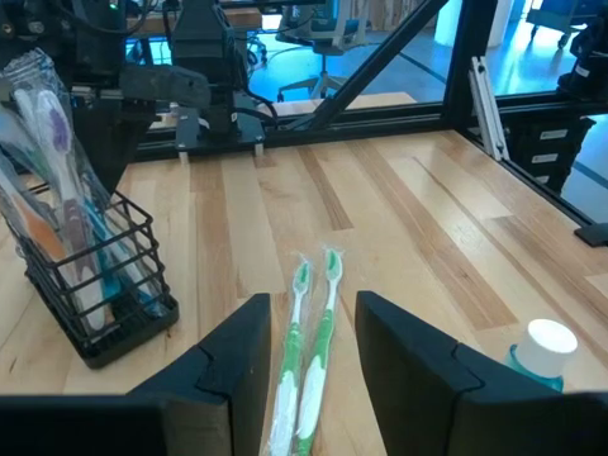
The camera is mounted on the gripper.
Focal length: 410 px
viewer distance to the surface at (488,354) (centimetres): 31.1
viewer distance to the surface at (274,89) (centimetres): 336.8
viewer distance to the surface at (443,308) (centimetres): 34.7
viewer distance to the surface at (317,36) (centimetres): 269.1
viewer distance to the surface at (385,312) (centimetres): 9.2
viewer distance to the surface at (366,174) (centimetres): 53.8
